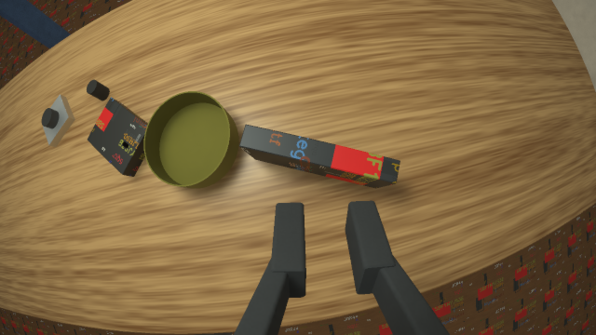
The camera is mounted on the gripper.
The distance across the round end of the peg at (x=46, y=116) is 3 cm.
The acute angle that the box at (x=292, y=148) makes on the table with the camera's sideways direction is 14 deg.
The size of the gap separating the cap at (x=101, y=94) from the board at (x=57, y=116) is 6 cm.
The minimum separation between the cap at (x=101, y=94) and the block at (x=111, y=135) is 3 cm.
